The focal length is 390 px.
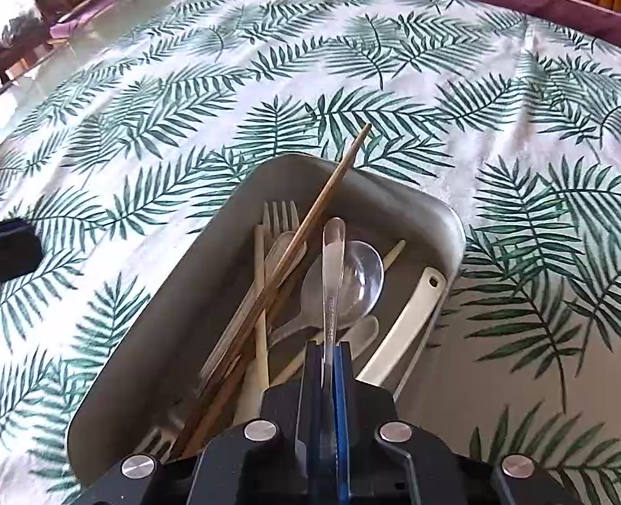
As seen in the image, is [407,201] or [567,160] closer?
[407,201]

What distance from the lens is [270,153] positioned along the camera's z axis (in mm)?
302

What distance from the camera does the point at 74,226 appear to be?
11.61 inches

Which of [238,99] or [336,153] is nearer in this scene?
[336,153]

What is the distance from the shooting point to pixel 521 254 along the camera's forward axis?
223 mm

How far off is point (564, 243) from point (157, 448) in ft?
0.922

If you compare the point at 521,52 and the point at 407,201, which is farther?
the point at 521,52

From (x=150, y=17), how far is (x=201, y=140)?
0.450m

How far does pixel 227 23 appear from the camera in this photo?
47.4cm

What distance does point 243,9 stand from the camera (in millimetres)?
500

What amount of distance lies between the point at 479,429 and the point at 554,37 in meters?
0.481

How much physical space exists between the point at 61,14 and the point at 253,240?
1682 millimetres

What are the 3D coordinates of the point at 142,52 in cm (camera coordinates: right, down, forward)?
(-24.3, -28.6, 47.2)

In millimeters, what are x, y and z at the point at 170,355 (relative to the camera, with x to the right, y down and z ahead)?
(-77, 56, 200)

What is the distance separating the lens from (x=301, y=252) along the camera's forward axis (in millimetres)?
223

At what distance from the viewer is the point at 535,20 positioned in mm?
403

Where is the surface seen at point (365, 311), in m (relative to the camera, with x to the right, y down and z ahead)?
(0.027, 0.029, 0.190)

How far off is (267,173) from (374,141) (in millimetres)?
112

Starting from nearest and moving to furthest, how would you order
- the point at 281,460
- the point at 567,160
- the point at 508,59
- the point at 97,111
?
the point at 281,460, the point at 567,160, the point at 508,59, the point at 97,111

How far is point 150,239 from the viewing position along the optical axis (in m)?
0.272

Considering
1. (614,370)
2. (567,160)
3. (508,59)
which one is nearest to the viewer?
(614,370)

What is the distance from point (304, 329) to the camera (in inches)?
8.19

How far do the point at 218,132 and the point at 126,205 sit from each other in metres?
0.102
